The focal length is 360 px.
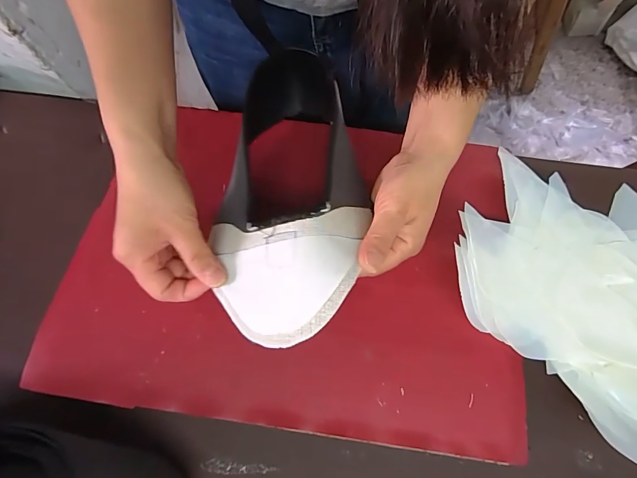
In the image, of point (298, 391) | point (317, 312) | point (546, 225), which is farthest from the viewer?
point (546, 225)

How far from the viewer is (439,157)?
0.276 m

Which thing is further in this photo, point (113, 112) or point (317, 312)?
point (113, 112)

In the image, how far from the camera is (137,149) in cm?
26.9

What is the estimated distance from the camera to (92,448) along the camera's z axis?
0.924ft

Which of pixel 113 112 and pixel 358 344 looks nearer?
pixel 113 112

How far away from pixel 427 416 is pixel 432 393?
0.061 feet

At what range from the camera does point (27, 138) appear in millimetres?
456

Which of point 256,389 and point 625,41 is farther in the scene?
point 625,41

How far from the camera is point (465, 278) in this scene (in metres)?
0.286

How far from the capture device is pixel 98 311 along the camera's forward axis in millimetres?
342

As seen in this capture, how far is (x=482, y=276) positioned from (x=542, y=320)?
7.8 cm

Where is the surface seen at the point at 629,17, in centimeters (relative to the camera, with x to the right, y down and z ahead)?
(123.0, -87.6, 132.3)

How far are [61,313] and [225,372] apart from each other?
161 mm

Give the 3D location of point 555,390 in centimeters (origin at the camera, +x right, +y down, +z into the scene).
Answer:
(20.7, 13.2, 29.6)

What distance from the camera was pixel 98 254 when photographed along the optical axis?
0.360 m

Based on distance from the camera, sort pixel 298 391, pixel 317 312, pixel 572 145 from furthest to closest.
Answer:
pixel 572 145, pixel 298 391, pixel 317 312

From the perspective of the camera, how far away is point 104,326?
33.8 centimetres

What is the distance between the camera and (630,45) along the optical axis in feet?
4.281

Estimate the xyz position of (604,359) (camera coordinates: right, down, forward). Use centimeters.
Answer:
(25.9, 10.9, 30.4)

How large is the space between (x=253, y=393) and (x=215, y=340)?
58 mm

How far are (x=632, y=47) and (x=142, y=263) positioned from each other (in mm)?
1854

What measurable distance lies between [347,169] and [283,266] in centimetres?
10.8
